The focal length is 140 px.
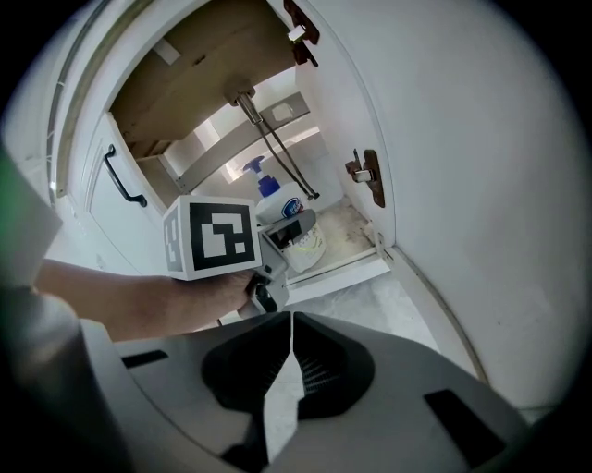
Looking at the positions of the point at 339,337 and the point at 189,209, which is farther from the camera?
the point at 189,209

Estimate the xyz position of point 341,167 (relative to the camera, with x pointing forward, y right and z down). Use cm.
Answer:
(28.0, 10.5, -16.0)

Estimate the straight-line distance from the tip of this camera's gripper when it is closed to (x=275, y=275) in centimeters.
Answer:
4.0

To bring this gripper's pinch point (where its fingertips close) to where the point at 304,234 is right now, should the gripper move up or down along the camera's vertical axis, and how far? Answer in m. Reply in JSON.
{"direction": "up", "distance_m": 0.061}

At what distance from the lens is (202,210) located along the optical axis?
9.5cm

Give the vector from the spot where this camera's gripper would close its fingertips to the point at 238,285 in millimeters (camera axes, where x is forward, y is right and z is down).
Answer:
(37, -54, -4)

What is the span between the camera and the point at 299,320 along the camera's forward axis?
0.314 feet

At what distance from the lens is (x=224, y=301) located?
13.3 cm

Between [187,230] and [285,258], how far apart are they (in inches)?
3.81

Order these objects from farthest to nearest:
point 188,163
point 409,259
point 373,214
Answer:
point 188,163
point 373,214
point 409,259

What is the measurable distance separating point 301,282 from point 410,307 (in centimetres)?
30.7

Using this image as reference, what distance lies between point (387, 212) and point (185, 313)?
0.226 meters

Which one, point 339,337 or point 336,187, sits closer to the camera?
point 339,337

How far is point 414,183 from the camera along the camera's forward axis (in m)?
0.078

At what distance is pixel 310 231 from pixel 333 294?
293 mm

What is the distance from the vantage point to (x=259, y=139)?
1.480 ft

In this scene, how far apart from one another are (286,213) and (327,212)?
0.694ft

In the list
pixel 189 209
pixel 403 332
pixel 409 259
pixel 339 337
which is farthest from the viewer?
pixel 403 332

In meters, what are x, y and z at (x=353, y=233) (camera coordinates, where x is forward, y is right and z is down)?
(0.275, 0.122, -0.014)

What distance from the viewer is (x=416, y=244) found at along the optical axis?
10.4cm

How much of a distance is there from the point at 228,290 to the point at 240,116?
2.018 feet

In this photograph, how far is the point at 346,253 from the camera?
0.251 metres

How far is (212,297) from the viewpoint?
123mm

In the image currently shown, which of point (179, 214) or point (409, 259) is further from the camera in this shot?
point (409, 259)

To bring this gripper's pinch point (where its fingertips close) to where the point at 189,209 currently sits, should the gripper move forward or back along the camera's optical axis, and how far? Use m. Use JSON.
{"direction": "back", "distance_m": 0.019}

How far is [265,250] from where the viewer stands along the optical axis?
13.4cm

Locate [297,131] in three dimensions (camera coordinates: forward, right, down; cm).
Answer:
(46.6, 1.3, -42.4)
